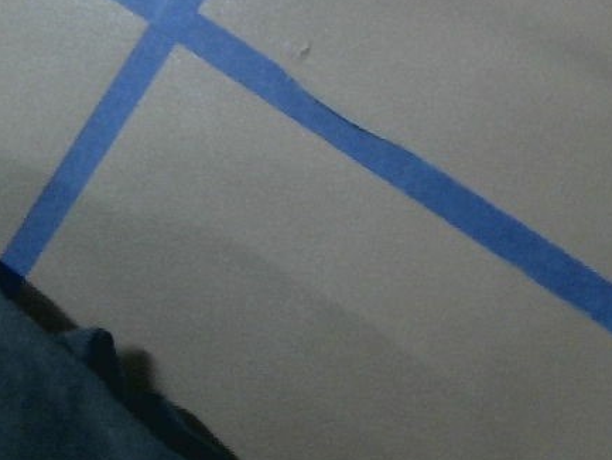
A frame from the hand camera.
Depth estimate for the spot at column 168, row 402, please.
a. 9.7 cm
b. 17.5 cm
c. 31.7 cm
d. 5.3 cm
b.
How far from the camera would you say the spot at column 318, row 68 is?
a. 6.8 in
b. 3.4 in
a.
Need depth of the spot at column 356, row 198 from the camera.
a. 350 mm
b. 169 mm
b.
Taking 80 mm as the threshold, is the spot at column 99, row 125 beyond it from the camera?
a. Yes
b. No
a.
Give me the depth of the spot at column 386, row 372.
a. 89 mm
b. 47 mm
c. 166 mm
c.
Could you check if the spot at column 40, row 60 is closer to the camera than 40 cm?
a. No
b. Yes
b.
